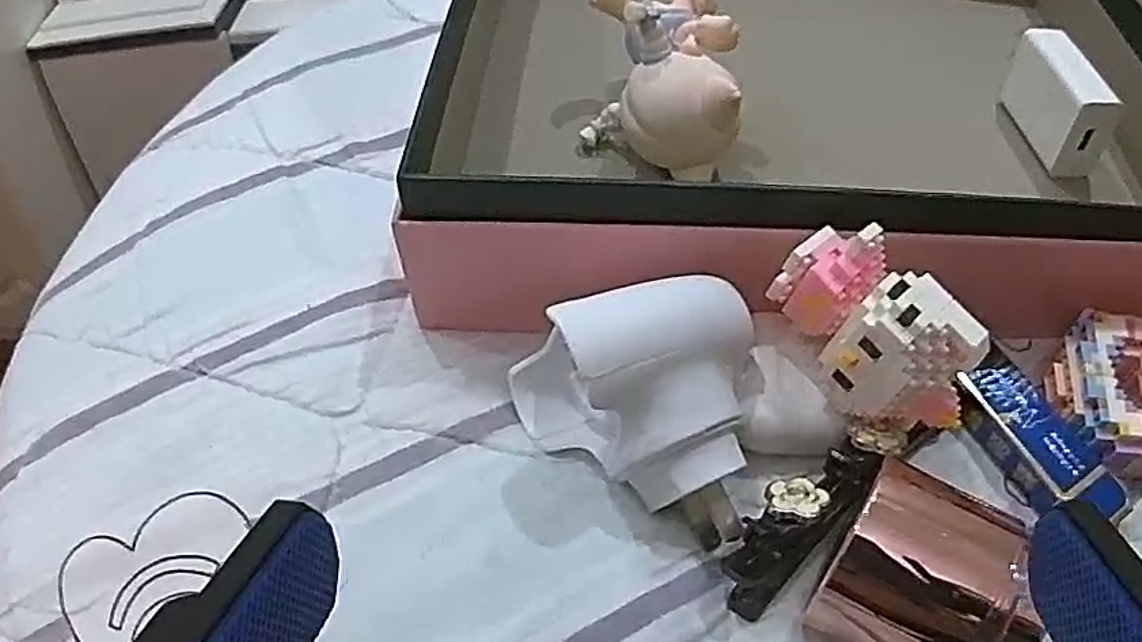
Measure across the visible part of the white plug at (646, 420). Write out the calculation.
Real span ≈ 5.6 cm
Edges: (613, 289), (668, 507)
Span in pixels = sqrt((668 - 613)^2 + (507 - 289)^2) = 225 px
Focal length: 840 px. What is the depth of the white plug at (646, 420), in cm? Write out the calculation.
Depth = focal length * real span / span in pixels = 840 * 5.6 / 225 = 20.9 cm
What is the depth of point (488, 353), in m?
0.241
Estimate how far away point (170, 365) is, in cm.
22.2
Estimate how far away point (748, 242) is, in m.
0.223
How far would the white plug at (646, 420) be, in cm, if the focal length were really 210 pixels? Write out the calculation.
Depth = focal length * real span / span in pixels = 210 * 5.6 / 225 = 5.2 cm
